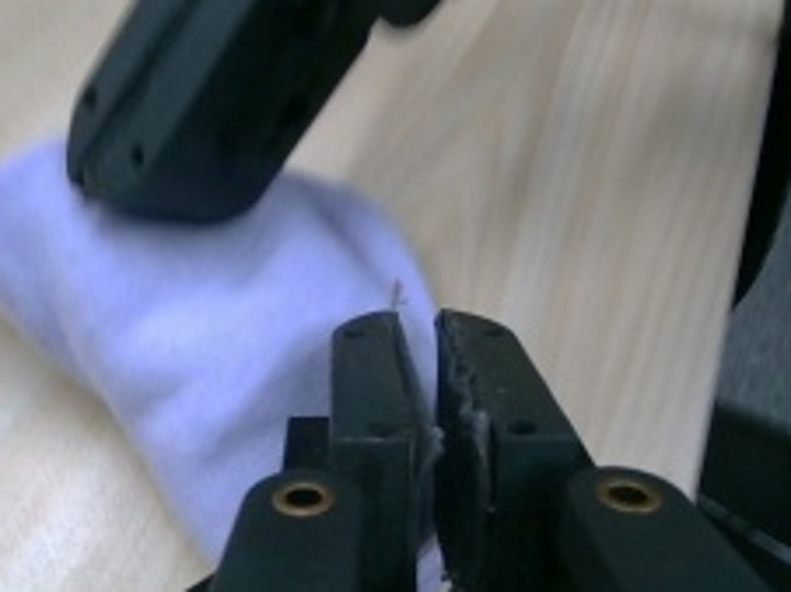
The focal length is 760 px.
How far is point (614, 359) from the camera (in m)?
0.149
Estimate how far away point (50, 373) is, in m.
0.131
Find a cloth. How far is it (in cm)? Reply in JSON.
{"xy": [183, 313], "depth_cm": 10.8}
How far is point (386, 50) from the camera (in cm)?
18.6
